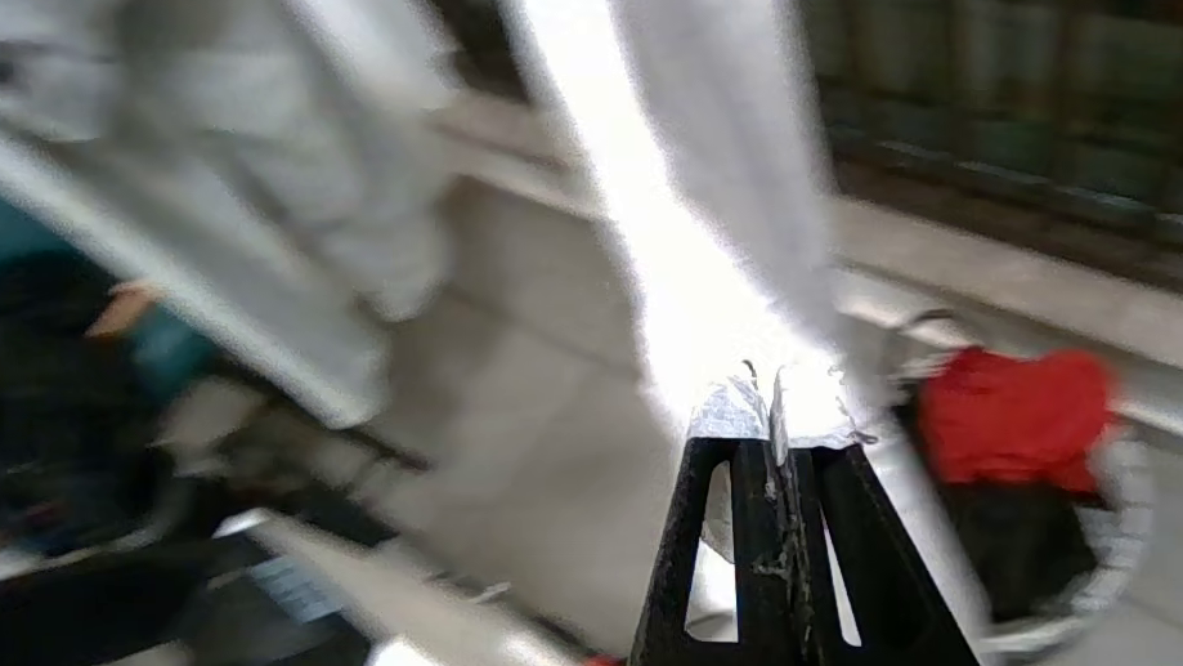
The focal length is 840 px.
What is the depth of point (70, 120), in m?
0.79
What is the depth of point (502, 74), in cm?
162.5
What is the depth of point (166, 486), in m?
0.59
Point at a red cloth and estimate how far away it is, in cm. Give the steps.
Pixel: (1015, 414)
Opposite edges: (920, 417), (1108, 422)
Span in pixels = √((1108 - 920)² + (422 - 417)²) = 188 px
Actual span ≈ 20.0 cm
Distance from the camera = focal length · actual span / span in pixels = 840 · 20.0 / 188 = 89.4 cm
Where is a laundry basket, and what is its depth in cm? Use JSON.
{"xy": [1026, 639], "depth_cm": 84.0}
